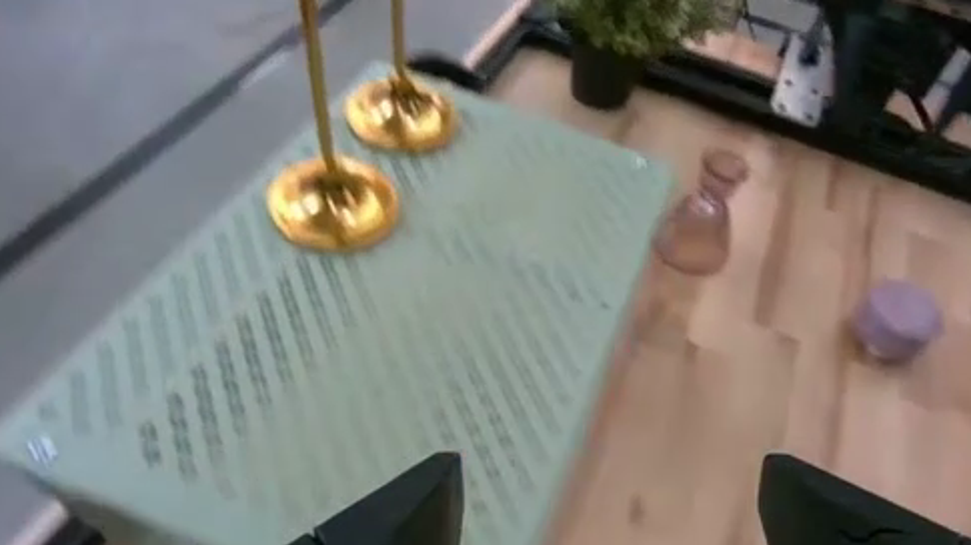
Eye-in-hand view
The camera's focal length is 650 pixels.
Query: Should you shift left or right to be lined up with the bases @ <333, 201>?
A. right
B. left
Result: B. left
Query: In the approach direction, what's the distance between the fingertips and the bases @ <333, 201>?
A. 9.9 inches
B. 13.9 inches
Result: A. 9.9 inches
